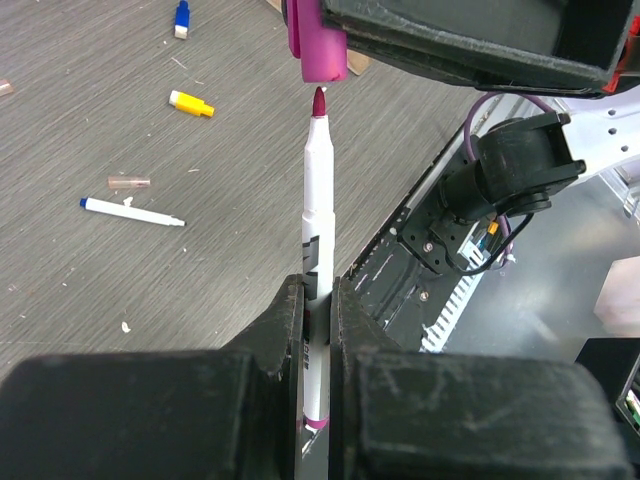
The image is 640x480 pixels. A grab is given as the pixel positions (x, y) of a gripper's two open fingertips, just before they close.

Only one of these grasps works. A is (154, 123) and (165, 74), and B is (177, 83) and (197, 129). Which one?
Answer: B

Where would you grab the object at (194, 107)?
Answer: [[187, 122], [196, 94]]

